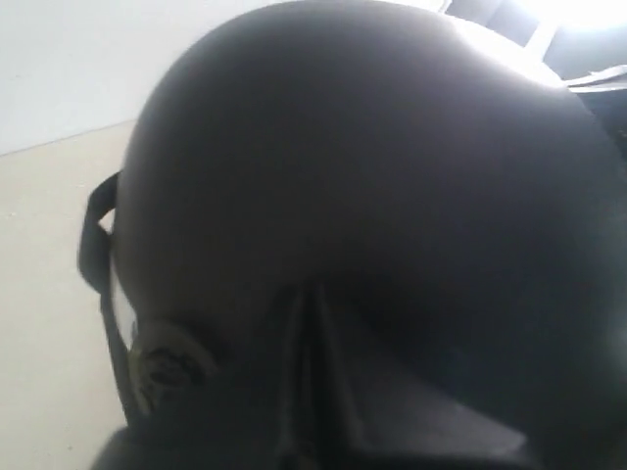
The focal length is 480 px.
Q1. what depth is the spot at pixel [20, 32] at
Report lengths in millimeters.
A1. 551 millimetres

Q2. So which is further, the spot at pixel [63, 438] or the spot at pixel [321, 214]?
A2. the spot at pixel [63, 438]

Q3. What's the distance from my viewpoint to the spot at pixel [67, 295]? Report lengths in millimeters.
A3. 508 millimetres

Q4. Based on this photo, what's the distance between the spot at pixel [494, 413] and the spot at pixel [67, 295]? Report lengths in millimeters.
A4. 498 millimetres

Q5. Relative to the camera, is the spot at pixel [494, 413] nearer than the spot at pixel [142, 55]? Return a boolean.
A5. true

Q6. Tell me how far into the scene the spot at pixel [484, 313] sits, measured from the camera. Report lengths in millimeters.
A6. 109 millimetres

